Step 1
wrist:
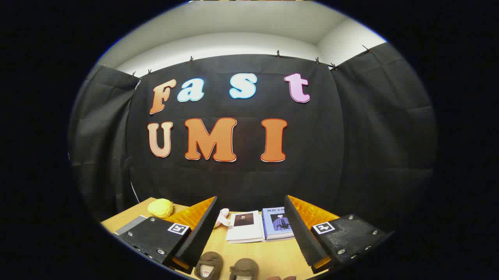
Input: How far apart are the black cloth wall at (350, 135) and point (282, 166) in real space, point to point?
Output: 23.5 inches
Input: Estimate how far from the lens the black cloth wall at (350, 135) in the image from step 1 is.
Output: 29.8 inches
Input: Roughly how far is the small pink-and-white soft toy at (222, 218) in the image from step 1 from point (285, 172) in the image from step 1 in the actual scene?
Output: 19.9 inches
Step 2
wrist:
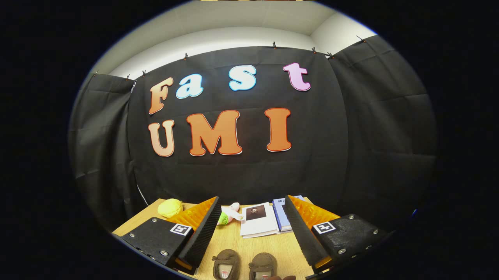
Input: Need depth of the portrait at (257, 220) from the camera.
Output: 19.9 inches
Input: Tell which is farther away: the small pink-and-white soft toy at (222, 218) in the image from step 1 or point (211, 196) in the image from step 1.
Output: Point (211, 196) in the image from step 1
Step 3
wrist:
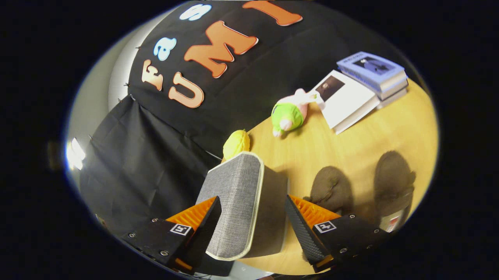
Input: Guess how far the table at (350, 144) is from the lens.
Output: 9.9 inches
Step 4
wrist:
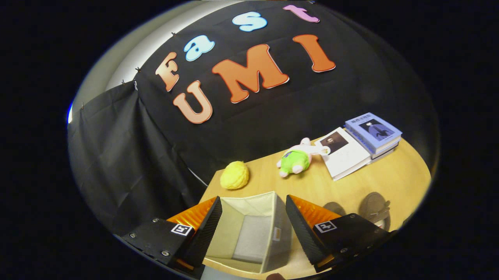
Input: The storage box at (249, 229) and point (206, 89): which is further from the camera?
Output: Point (206, 89)
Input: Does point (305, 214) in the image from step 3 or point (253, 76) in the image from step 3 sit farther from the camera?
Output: Point (253, 76) in the image from step 3
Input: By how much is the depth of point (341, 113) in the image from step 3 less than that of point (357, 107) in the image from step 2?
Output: 15.7 inches
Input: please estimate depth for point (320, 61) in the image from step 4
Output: 18.9 inches
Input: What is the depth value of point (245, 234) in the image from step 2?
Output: 16.4 inches
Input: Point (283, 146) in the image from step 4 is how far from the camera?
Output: 31.6 inches
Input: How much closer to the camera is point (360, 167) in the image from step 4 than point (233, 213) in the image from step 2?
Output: 6.0 inches
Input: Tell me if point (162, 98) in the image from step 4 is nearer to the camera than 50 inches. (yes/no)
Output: Yes
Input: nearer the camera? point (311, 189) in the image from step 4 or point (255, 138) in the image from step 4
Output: Point (311, 189) in the image from step 4
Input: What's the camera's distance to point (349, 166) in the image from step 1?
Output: 28.7 inches
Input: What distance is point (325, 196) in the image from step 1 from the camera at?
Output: 30.7 inches
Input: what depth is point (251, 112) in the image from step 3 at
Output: 31.0 inches
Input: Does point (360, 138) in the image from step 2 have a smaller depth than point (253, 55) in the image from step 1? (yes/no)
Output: Yes
